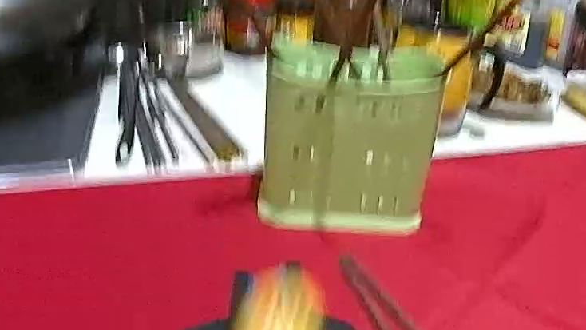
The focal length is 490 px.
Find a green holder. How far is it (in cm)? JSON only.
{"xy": [352, 145], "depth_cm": 37.1}
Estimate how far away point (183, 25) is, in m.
0.783
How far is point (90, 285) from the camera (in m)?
0.330
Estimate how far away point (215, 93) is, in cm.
67.3
